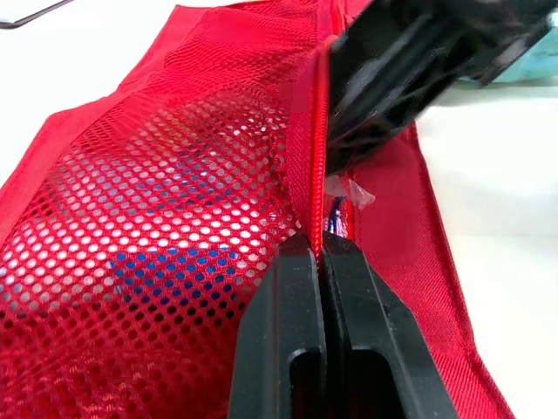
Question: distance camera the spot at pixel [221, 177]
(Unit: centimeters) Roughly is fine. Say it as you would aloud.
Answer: Twelve centimetres

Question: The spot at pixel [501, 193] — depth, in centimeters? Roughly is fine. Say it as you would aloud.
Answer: Fourteen centimetres

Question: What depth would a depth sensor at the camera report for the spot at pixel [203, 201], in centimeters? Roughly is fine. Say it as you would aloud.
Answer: Eleven centimetres

